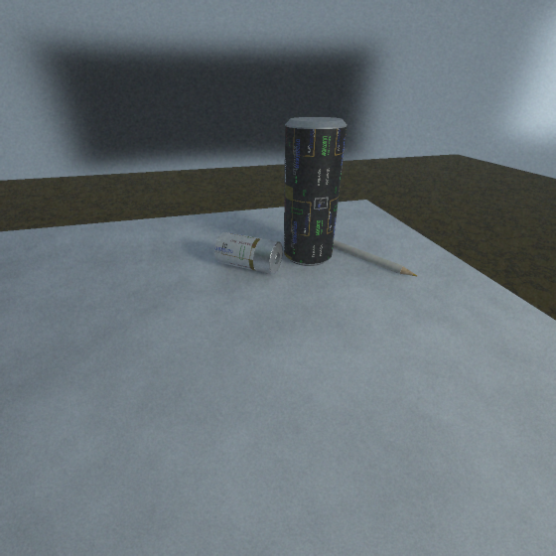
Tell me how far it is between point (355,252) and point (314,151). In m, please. 0.121
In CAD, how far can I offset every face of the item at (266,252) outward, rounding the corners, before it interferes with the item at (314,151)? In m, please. 0.008
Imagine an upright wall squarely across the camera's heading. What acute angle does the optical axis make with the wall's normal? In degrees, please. 33
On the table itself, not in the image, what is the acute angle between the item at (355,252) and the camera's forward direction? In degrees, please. 45
